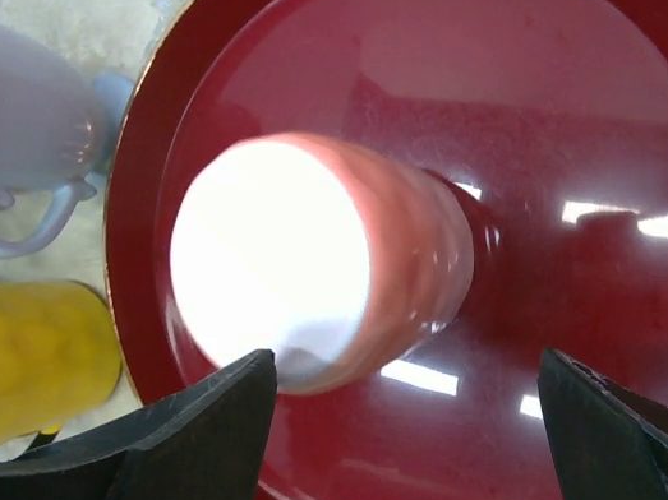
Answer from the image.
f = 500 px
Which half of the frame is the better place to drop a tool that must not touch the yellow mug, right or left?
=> right
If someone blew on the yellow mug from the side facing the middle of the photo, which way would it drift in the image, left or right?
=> left
